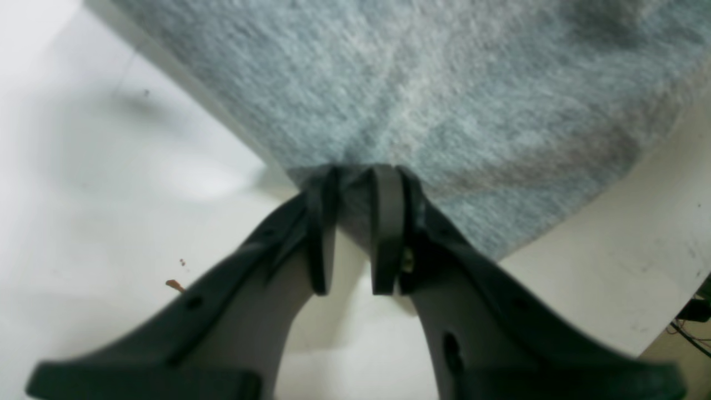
<question>Give the depth of the point at <382, 156> relative to the camera. A rough figure will do. Tell me briefly.</question>
<answer>The point at <382, 156> has a depth from the camera of 11 cm.</answer>
<question>How far off is the point at <437, 235> from whoever took this picture? A rough figure will do. Tell me briefly.</question>
<answer>Measured from the camera, the point at <437, 235> is 8 cm away.</answer>
<question>Please tell me the depth of the point at <342, 245> as seen from the camera. A rough figure will do. Tell me briefly.</question>
<answer>The depth of the point at <342, 245> is 12 cm.</answer>
